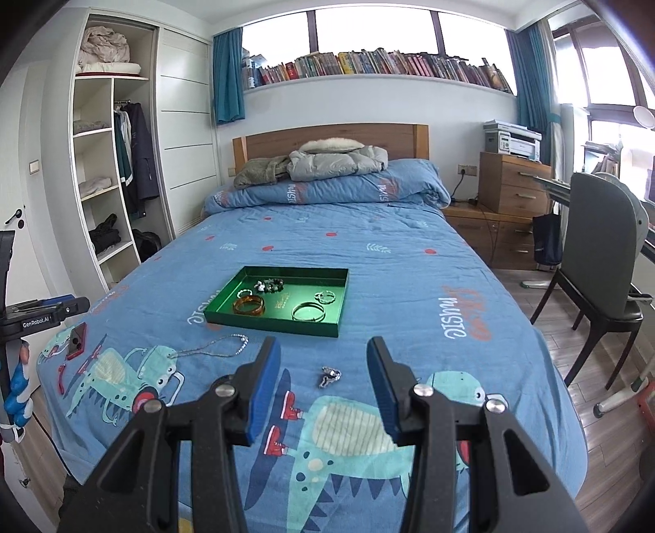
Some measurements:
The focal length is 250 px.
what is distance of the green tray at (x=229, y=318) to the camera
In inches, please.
19.6

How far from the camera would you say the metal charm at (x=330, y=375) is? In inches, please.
15.1

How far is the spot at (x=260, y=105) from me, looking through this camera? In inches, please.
65.9

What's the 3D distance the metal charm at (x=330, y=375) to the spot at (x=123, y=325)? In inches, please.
23.1

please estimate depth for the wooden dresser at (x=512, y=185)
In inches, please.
50.3

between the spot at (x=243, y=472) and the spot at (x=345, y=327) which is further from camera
spot at (x=345, y=327)

